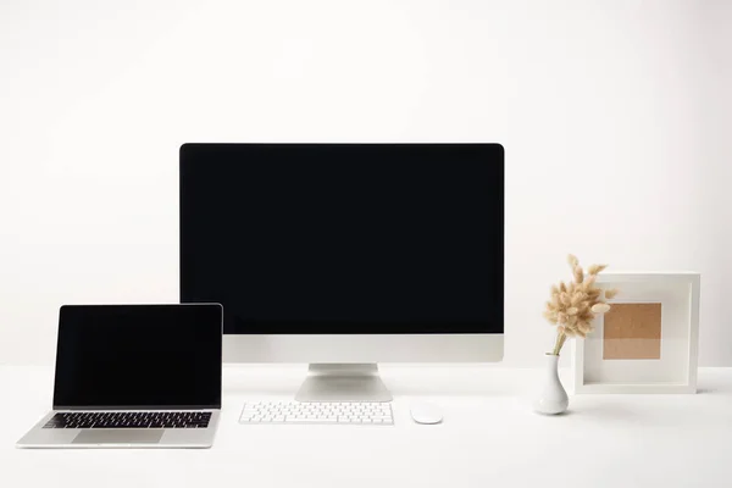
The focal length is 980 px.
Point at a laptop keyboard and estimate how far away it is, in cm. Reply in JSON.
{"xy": [129, 420], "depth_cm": 167.0}
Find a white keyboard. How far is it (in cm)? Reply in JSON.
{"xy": [317, 412], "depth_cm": 170.9}
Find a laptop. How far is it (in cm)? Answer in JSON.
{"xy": [134, 377], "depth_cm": 173.5}
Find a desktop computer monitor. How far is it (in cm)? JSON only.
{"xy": [348, 256], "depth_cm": 181.1}
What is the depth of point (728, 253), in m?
2.501
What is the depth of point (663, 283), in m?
1.846
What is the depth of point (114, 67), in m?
2.474
